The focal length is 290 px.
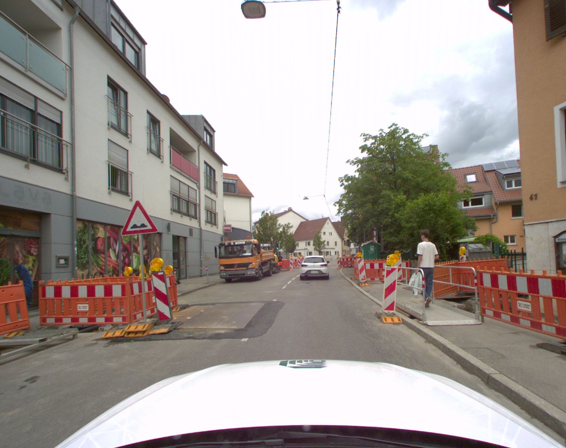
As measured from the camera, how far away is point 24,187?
9151mm

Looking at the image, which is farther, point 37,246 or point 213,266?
point 213,266

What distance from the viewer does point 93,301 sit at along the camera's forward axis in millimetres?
8248

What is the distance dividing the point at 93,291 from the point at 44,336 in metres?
1.21

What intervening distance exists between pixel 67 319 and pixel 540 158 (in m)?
10.9

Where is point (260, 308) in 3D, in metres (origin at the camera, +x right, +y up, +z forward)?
(-0.64, -2.38, 8.05)

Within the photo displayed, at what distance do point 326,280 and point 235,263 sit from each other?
543 cm

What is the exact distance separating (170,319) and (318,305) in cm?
405

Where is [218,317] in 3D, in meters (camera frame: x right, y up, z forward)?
(-1.57, -2.26, 6.92)

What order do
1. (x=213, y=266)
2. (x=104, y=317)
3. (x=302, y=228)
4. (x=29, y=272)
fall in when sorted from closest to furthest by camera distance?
(x=104, y=317) < (x=29, y=272) < (x=213, y=266) < (x=302, y=228)

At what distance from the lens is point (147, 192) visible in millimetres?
15621

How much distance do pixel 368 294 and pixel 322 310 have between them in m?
3.25

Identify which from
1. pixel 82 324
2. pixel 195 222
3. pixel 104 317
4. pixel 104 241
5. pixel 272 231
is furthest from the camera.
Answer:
pixel 272 231

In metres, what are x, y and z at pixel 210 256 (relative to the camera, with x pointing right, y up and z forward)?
(-5.89, -2.70, 23.59)

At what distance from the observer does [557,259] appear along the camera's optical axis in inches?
212

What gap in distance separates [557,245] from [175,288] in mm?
9362

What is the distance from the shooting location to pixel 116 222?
13.0m

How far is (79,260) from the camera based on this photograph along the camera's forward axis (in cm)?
1101

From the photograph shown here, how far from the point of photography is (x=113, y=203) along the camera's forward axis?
12997mm

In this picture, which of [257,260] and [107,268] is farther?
[257,260]

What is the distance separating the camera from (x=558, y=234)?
212 inches

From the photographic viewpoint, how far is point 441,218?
1358 cm

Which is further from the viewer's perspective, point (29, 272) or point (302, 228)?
point (302, 228)
